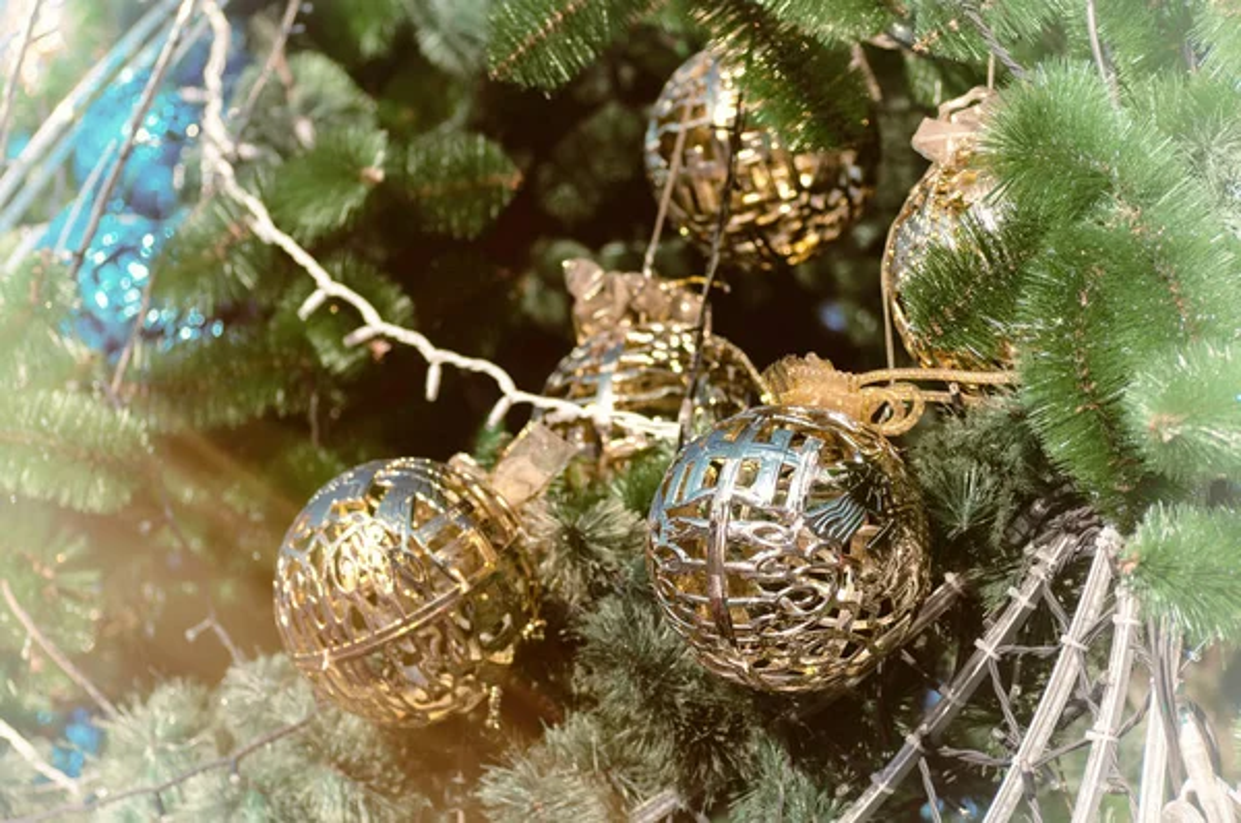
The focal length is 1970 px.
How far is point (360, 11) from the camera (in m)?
0.968
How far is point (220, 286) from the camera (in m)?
0.888
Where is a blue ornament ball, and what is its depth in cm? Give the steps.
Location: (118, 280)
Edge pixels: (100, 350), (135, 216)
Apparent span = √((135 − 100)² + (350 − 216)²) = 138 px
Actual span ≈ 6.8 cm
Distance = focal length × actual span / apparent span = 1970 × 6.8 / 138 = 97.1 cm
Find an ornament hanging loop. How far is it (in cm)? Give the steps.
Location: (871, 391)
Edge pixels: (766, 385), (1012, 383)
Apparent span = √((1012 − 766)² + (385 − 383)²) = 246 px
Actual span ≈ 8.6 cm
Distance = focal length × actual span / apparent span = 1970 × 8.6 / 246 = 68.9 cm
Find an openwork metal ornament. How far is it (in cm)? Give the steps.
Location: (789, 549)
Edge pixels: (739, 414), (842, 687)
Apparent span = √((842 − 739)² + (687 − 414)²) = 292 px
Actual span ≈ 9.4 cm
Distance = focal length × actual span / apparent span = 1970 × 9.4 / 292 = 63.4 cm
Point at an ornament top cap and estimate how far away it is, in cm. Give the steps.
Location: (625, 298)
Edge pixels: (569, 292), (700, 307)
Apparent span = √((700 − 569)² + (307 − 292)²) = 132 px
Actual span ≈ 5.6 cm
Distance = focal length × actual span / apparent span = 1970 × 5.6 / 132 = 83.6 cm
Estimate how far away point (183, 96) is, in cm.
100.0
